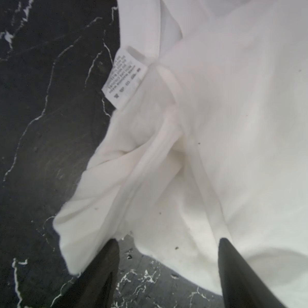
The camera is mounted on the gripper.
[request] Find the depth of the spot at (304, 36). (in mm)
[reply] 111 millimeters from the camera.
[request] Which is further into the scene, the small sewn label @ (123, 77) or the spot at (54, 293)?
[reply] The spot at (54, 293) lies farther out.
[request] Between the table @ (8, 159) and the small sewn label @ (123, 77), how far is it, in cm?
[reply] 10.2 centimeters
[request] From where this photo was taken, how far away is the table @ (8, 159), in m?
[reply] The depth is 0.137 meters.
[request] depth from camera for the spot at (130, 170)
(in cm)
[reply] The spot at (130, 170) sits about 12.1 centimeters away.
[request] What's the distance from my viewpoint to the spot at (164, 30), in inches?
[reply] It's roughly 4.7 inches from the lens.
